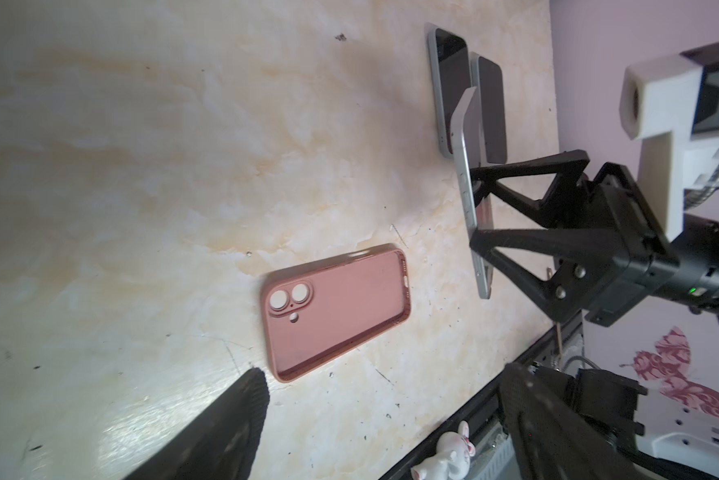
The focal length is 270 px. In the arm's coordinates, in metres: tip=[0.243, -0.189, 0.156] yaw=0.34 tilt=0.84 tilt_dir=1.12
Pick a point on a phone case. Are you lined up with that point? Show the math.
Phone case: pixel (344, 298)
Where the gripper would land, going straight down: (262, 315)
Gap right in the image ≈ 0.074 m
Gap up in the image ≈ 0.003 m
Image right, in the arm's axes = (cos(yaw), sin(yaw)) = (cos(0.34), sin(0.34)) = (0.943, 0.333)
Image up, in the arm's axes = (-sin(yaw), cos(yaw)) = (-0.333, 0.943)
Move = gap right · image right + gap up · image up = 0.074 · (0.943, 0.333) + 0.003 · (-0.333, 0.943) = (0.069, 0.027) m
New position = tip + move = (0.243, -0.189) + (0.069, 0.027) = (0.312, -0.162) m
Distance to move = √(0.069² + 0.027²) = 0.074 m
Lined up (within 0.02 m)? 0.074 ≥ 0.02, so no
